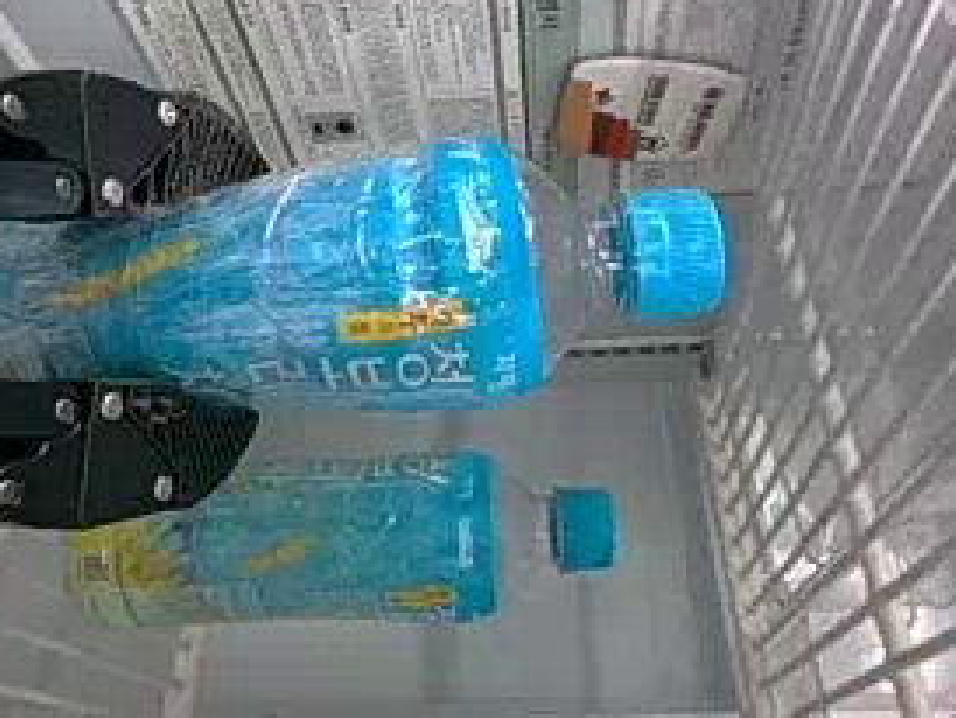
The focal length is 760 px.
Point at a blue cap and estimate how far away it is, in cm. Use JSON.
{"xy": [583, 502], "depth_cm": 28.9}
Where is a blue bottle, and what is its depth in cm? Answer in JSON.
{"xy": [407, 537], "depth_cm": 27.2}
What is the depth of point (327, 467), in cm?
29.5
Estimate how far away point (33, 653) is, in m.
0.27
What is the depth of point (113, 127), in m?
0.13
